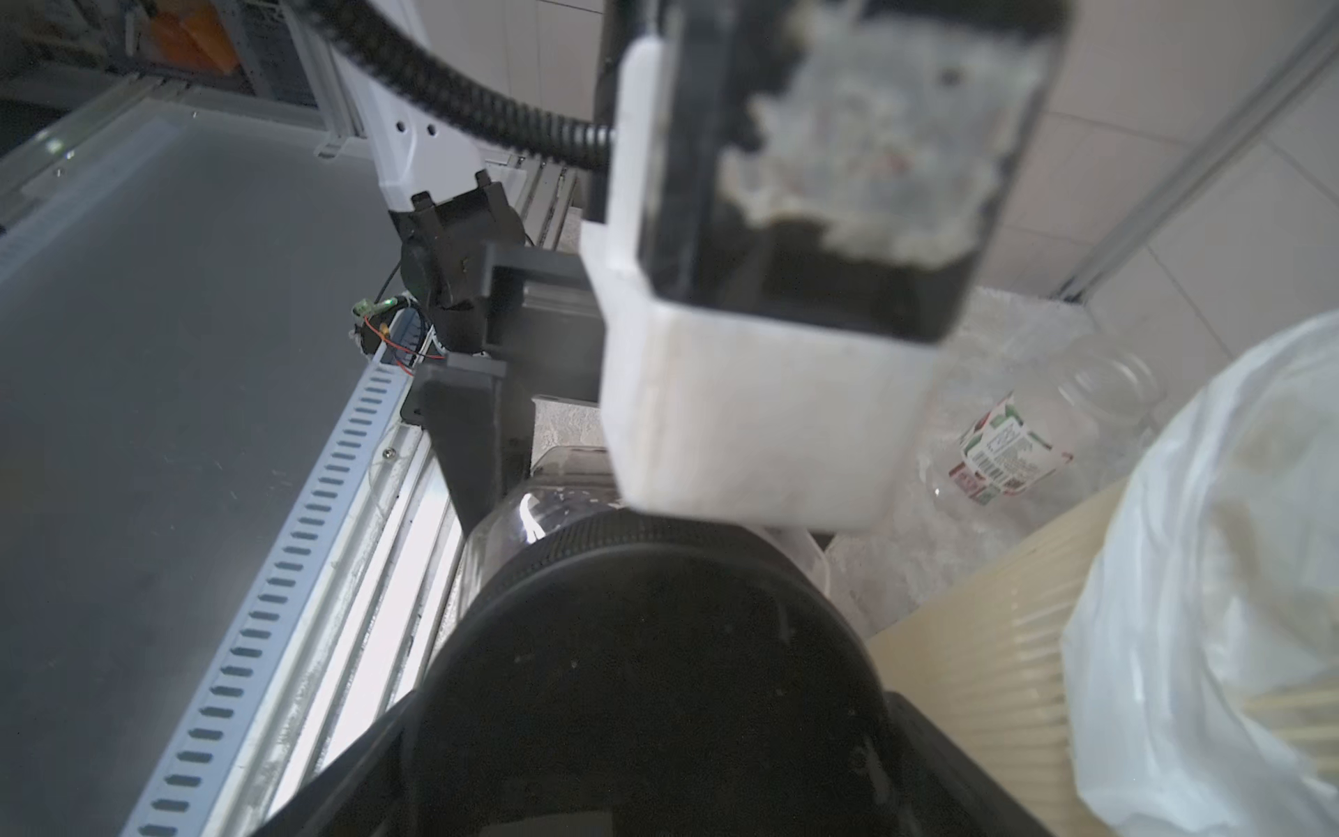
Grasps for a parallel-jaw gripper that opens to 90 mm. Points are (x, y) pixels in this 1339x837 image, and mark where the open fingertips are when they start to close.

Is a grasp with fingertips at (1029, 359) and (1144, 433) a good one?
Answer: Yes

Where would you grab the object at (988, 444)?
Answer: [[1036, 358], [1140, 444]]

